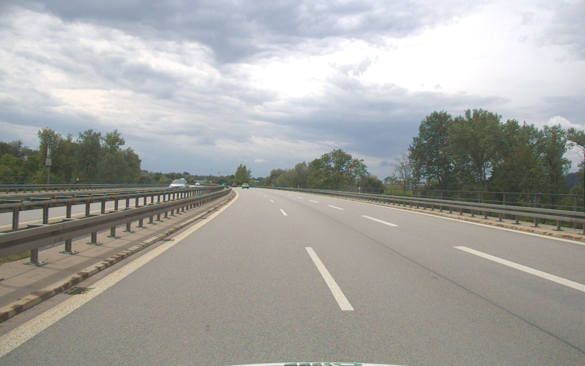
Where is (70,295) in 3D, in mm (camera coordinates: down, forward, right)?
(1502, 6736, -3104)

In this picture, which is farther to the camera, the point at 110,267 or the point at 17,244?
the point at 110,267

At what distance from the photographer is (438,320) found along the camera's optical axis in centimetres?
562

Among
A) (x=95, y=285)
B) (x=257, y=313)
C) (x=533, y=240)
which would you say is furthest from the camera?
(x=533, y=240)

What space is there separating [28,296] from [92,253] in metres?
3.29

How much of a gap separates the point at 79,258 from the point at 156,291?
106 inches

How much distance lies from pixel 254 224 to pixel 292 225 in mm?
1427

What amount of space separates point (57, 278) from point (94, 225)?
2.34m

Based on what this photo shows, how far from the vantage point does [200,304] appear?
6260 mm

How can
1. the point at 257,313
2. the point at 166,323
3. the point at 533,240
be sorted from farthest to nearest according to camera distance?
the point at 533,240 > the point at 257,313 > the point at 166,323

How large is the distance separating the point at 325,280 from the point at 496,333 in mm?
3132

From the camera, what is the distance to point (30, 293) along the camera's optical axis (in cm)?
634

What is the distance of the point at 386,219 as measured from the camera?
70.3 feet

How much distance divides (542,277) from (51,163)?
44276mm

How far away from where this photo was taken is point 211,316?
5.64 meters

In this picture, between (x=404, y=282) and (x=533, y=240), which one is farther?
(x=533, y=240)

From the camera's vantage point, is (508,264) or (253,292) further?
(508,264)

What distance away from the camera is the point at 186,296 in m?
6.70

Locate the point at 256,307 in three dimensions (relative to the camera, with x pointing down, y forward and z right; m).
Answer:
(1.49, 6.04, -0.50)

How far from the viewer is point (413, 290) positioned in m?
7.12

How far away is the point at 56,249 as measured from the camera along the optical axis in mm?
9233

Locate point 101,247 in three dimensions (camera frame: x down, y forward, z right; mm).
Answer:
(1334, 10205, -4073)

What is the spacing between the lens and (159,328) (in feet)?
16.9
